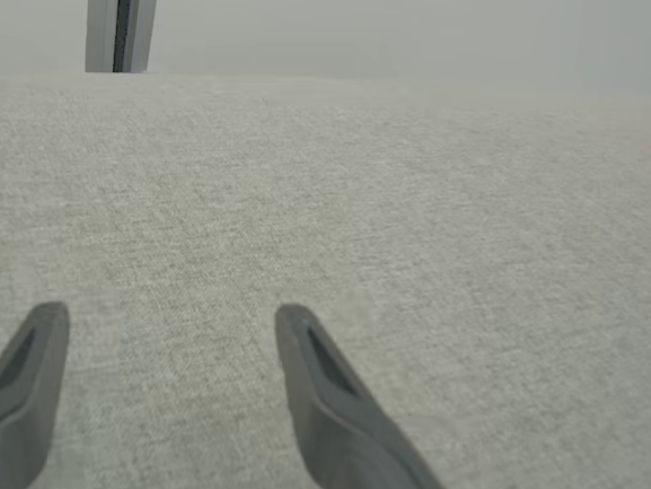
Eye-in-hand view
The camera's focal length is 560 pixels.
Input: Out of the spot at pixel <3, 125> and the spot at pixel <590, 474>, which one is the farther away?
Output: The spot at pixel <3, 125>.
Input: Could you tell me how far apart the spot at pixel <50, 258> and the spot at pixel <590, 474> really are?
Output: Approximately 14.1 cm.
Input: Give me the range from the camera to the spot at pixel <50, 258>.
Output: Approximately 13.8 cm.
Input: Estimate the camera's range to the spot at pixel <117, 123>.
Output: Approximately 21.0 cm.
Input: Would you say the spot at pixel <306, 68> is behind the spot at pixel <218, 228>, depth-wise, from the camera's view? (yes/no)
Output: Yes.
